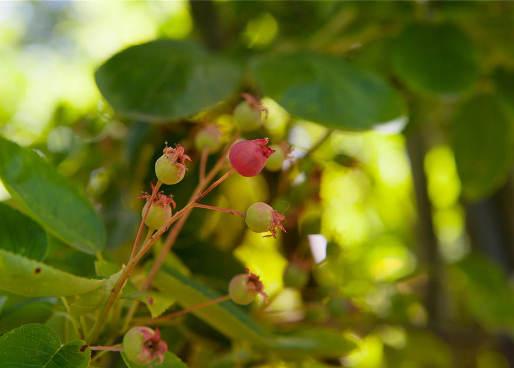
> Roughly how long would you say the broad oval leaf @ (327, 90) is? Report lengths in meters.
Probably 0.04 m.
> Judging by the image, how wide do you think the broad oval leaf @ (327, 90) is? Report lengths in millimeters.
roughly 19 mm
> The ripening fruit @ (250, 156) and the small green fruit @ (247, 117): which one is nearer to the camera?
The ripening fruit is the nearer one.
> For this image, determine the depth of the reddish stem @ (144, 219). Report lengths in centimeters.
That's 15 cm.
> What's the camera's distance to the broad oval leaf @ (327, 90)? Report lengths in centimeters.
Looks like 22 cm.
